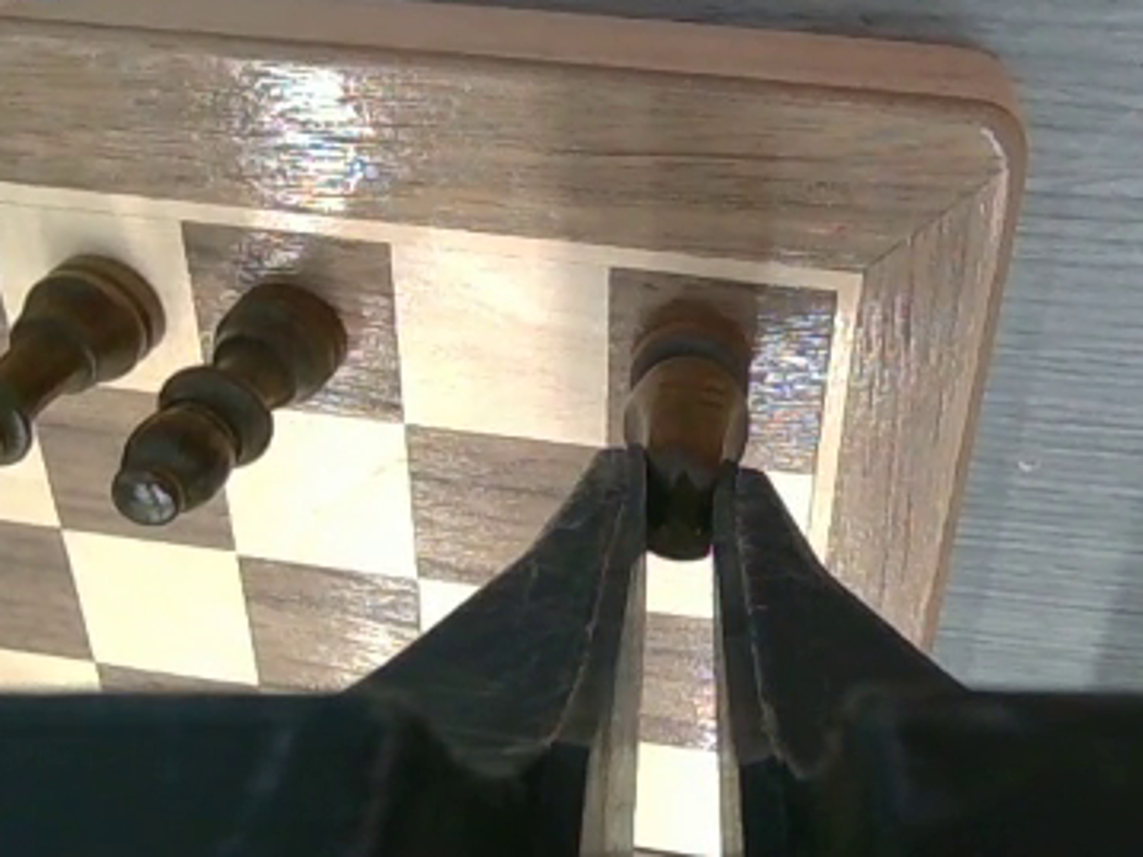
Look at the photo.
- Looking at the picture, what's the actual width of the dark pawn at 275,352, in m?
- 0.014 meters
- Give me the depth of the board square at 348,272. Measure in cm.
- 17.4 centimeters
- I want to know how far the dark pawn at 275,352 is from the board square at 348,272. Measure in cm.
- 1.5 centimeters
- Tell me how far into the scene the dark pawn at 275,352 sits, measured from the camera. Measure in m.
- 0.167 meters
